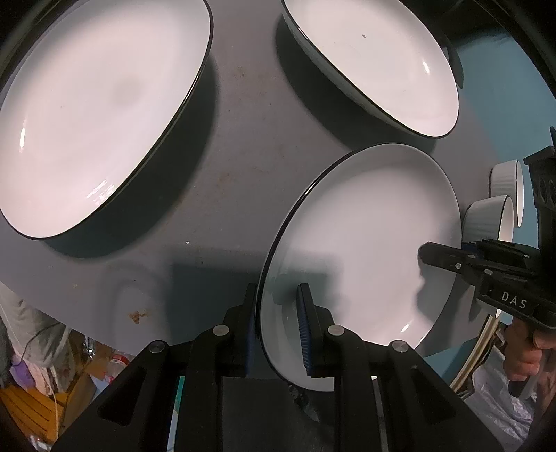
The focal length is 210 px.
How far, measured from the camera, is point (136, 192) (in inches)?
3.84

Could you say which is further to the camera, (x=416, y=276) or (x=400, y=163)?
(x=416, y=276)

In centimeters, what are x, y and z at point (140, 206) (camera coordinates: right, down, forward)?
(-7.5, -1.5, 10.0)

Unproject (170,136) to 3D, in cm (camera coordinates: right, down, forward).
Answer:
(-5.8, -5.3, 9.7)

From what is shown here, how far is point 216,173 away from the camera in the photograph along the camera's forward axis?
0.108 m

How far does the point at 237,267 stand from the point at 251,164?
0.059 meters

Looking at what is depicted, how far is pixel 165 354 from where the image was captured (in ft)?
0.197

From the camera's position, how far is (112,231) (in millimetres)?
97

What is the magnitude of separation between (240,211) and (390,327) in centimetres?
14.7

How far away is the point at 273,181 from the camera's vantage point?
0.385 feet

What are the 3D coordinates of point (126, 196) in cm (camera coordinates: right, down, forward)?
(-8.4, -2.1, 9.6)

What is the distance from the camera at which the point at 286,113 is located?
0.110 meters

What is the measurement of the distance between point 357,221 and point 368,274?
4.0 cm

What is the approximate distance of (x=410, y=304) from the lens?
0.148m

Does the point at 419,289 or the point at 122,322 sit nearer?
the point at 122,322

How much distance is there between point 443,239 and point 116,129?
0.236 m

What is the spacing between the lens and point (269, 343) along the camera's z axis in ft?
0.341

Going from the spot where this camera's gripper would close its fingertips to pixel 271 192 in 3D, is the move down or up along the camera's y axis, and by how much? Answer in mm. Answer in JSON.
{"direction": "up", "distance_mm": 58}

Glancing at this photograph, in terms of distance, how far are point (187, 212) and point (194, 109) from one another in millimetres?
58

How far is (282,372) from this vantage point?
0.341 feet

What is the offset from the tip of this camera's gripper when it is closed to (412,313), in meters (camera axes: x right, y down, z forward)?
(0.116, 0.033, 0.016)

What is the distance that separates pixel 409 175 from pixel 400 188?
0.011 meters

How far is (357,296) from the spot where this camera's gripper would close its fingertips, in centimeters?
5.8

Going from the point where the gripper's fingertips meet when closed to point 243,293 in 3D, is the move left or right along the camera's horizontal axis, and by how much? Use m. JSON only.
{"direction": "left", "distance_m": 0.021}
